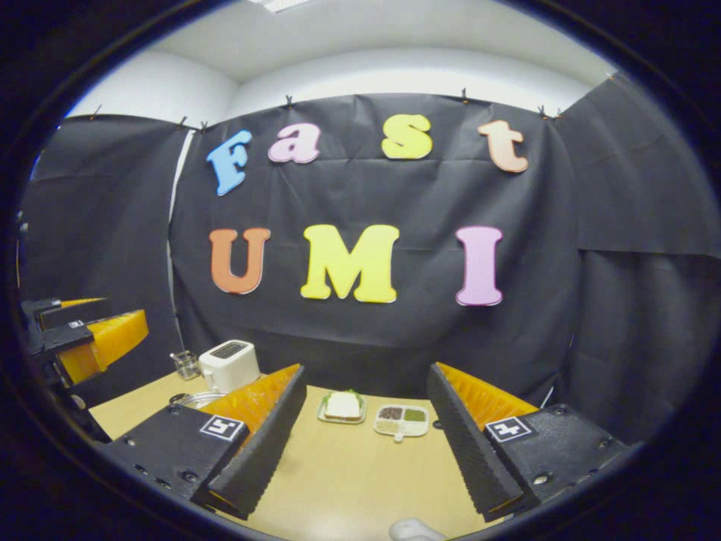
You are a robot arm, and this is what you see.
Input: Depth estimate for the sandwich at pixel x=342, y=407, please. (Unit: cm) A rough figure will do.
Output: 61
Input: Depth estimate for the divided dish at pixel x=402, y=421, please. (Unit: cm) A rough figure will do.
Output: 57
Input: From where this photo was taken, how far away is the white toaster at pixel x=229, y=364, in cm? A rough figure will do.
Output: 65
Input: I'm wondering how far the white toaster at pixel x=229, y=364 is from point x=413, y=204. (Unit: cm) A rough figure will do.
Output: 90
Input: depth from camera for point x=229, y=283
(Unit: cm) A rough figure will do.
Output: 94
Input: Give the depth of point x=336, y=100 relative to the camera. (Unit: cm) A rough figure will do.
Output: 89
Input: distance camera point x=366, y=429
(Unit: cm) A rough figure will do.
Output: 55
